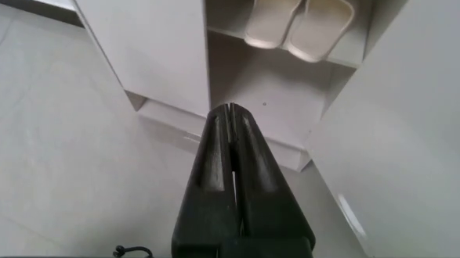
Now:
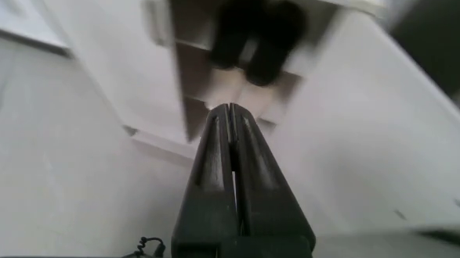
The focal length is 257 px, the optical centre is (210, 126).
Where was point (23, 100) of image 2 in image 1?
[17, 70]
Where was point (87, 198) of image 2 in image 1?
[73, 184]
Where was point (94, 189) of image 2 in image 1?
[83, 173]
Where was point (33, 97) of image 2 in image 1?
[28, 67]
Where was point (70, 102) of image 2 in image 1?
[69, 73]
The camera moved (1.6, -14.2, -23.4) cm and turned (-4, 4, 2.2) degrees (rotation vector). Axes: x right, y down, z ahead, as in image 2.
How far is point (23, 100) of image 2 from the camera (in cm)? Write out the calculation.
Same point in image 1: (17, 70)
Lens distortion: small
Without the rotation = (17, 70) rotated by (4, -4, -2.2) degrees = (-19, 55)
Shift in y = 55 - 100 = -45 px
Pixels from centre = 55 - 126 = -71 px
Depth = (focal length * move down - pixels from centre * move ahead) / shift = (257 * (-14.2) - (-71) * (-23.4)) / (-45) = (-3649.4 - 1661.4) / (-45) = -5310.8 / (-45) = 118.0 cm
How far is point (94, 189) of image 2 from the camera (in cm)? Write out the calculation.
Same point in image 1: (83, 173)
Lens distortion: small
Without the rotation = (83, 173) rotated by (4, -4, -2.2) degrees = (63, 161)
Shift in x = 63 - 94 = -31 px
Pixels from centre = 63 - 210 = -147 px
Depth = (focal length * move right - pixels from centre * move ahead) / shift = (257 * 1.6 - (-147) * (-23.4)) / (-31) = (411.2 - 3439.8) / (-31) = -3028.6 / (-31) = 97.7 cm
